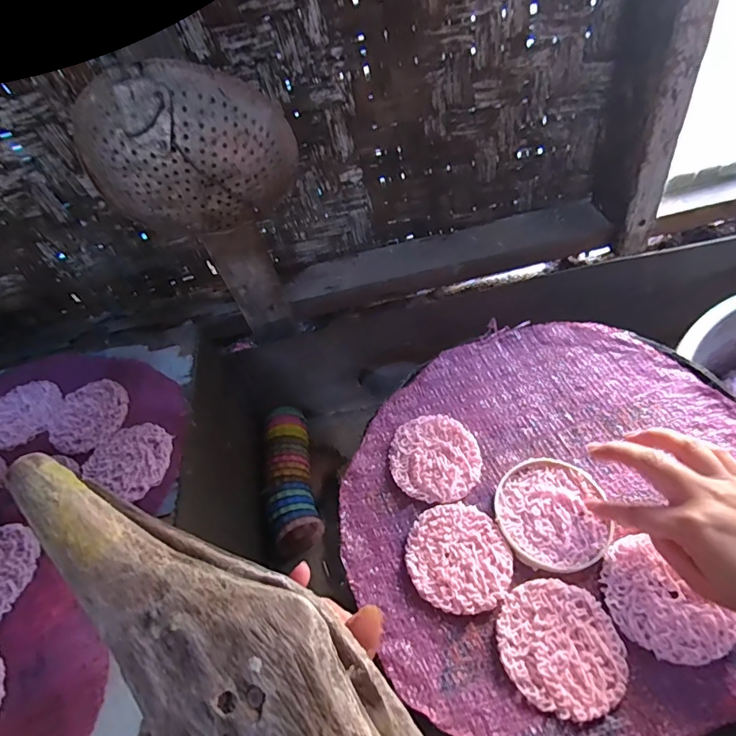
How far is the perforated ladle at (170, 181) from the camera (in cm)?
48.7
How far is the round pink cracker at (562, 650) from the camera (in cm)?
31.2
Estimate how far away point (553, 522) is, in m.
0.36
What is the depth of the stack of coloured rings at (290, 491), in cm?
62.3
